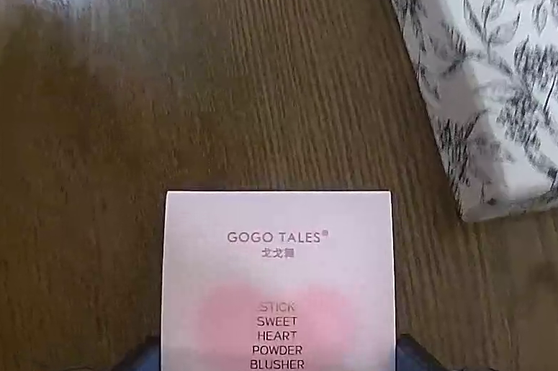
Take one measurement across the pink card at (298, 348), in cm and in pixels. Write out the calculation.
Actual size: about 5.7 cm
Endpoints: (161, 348), (394, 348)
Size in the image = 394 - 161 = 233 px
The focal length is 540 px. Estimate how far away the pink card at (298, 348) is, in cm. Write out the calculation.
Distance from the camera = focal length * actual size / size in the image = 540 * 5.7 / 233 = 13.2 cm
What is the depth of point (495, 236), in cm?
19.0
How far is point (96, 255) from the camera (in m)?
0.186
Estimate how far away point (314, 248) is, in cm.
13.3
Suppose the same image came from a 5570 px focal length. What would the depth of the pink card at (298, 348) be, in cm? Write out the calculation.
Distance from the camera = focal length * actual size / size in the image = 5570 * 5.7 / 233 = 136.3 cm
